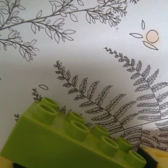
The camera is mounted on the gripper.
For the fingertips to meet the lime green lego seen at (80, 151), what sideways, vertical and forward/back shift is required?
left: 0.2 cm, then up: 2.4 cm, then back: 2.1 cm
